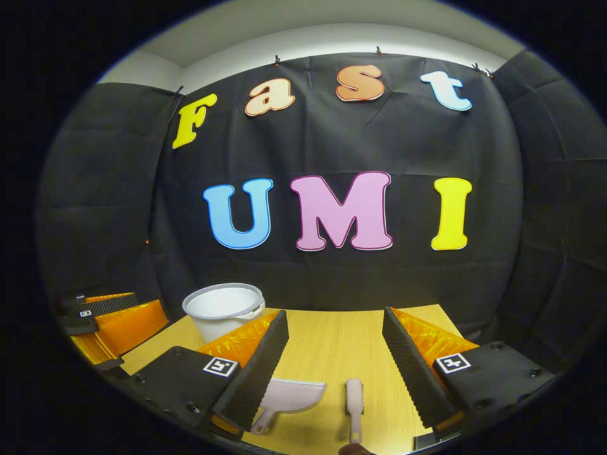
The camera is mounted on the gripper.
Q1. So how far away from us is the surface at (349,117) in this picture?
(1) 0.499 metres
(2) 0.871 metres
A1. 1

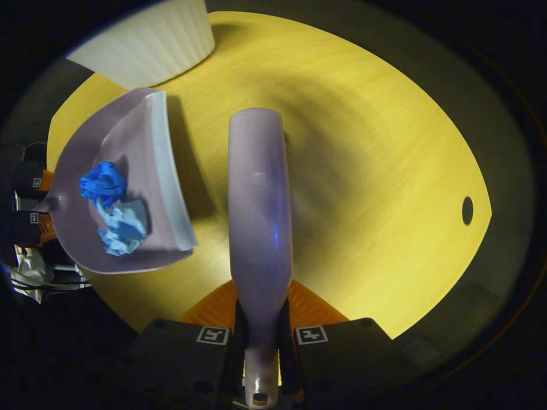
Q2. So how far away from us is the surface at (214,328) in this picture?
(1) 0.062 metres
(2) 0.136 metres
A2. 1

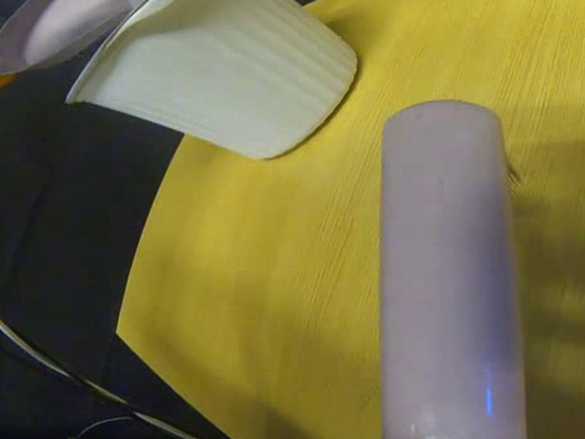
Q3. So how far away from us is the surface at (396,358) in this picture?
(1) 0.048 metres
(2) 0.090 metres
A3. 2

